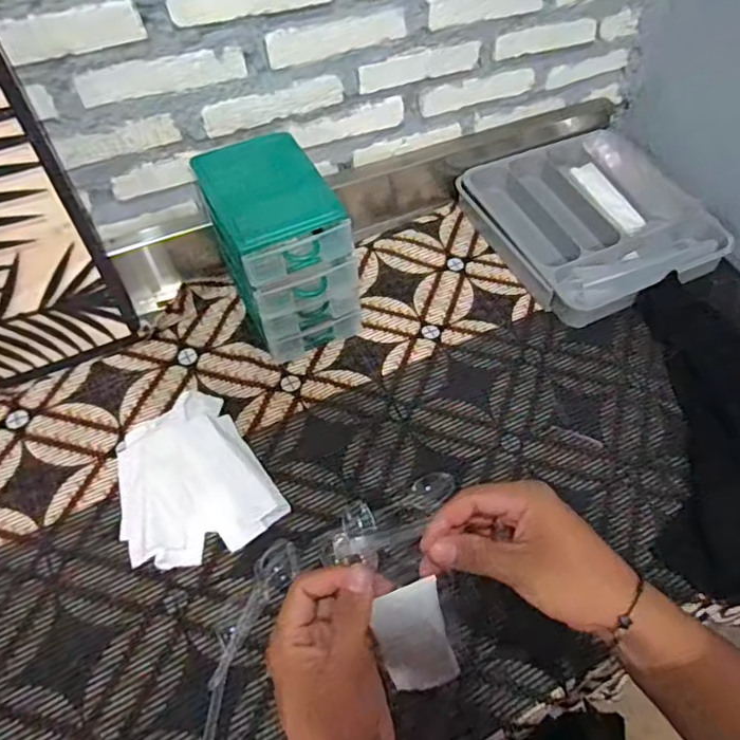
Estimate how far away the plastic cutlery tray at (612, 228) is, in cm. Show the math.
Opposite edges: (457, 181), (732, 248)
True size ~ 45.9 cm
Size in the image = sqrt((732 - 457)**2 + (248 - 181)**2) = 283 px
Focal length ~ 610 px
Depth = focal length * true size / size in the image = 610 * 45.9 / 283 = 98.9 cm
